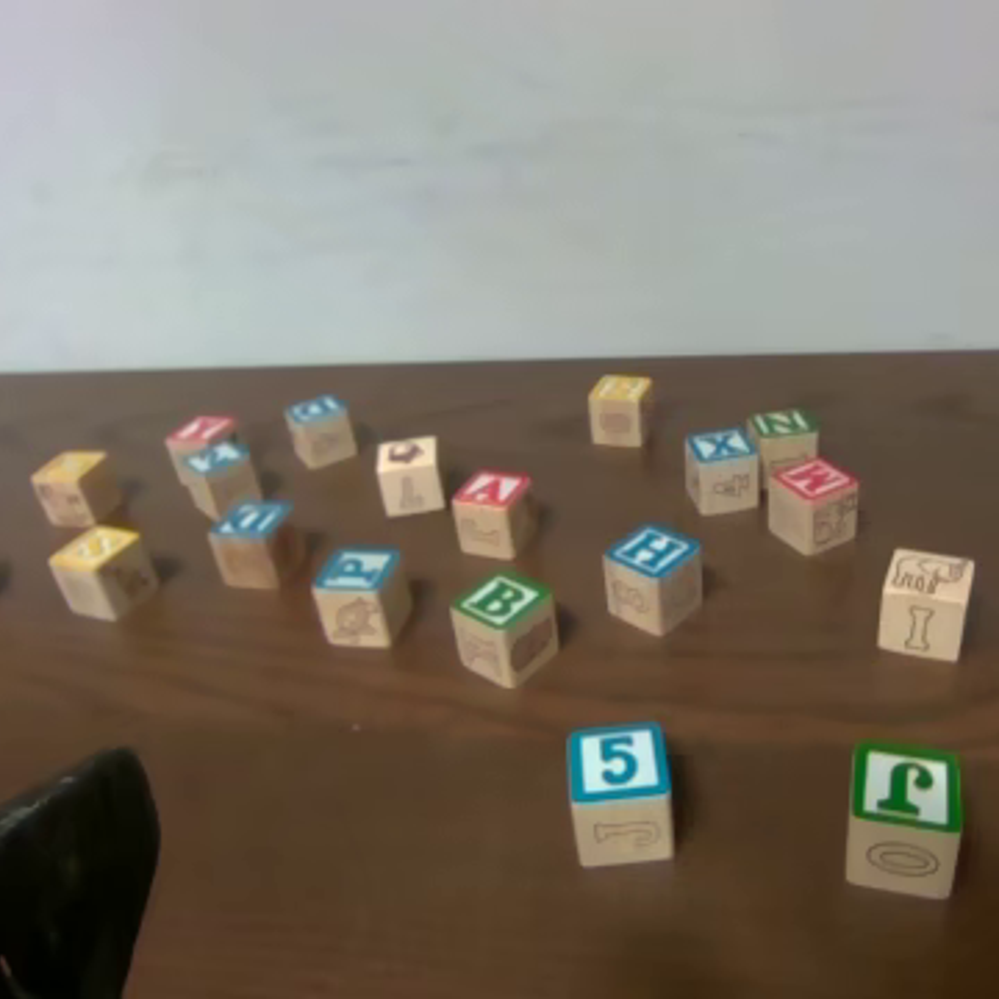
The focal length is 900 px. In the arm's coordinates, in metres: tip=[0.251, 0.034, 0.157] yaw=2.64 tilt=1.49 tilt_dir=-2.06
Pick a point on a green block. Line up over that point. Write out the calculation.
Green block: pixel (903, 775)
Where the gripper would land: below the image
Gap right in the image: about 0.077 m
Gap up in the image: about 0.126 m
Image right, in the arm's axes = (cos(yaw), sin(yaw)) = (cos(2.64), sin(2.64)) = (-0.877, 0.481)
Image up, in the arm's axes = (-sin(yaw), cos(yaw)) = (-0.481, -0.877)
Move = gap right * image right + gap up * image up = 0.077 * (-0.877, 0.481) + 0.126 * (-0.481, -0.877) = (-0.128, -0.073) m
New position = tip + move = (0.251, 0.034) + (-0.128, -0.073) = (0.123, -0.039) m
Distance to move = sqrt((-0.128)^2 + (-0.073)^2) = 0.147 m
Lined up to begin with (within 0.02 m)? 0.147 >= 0.02, so no
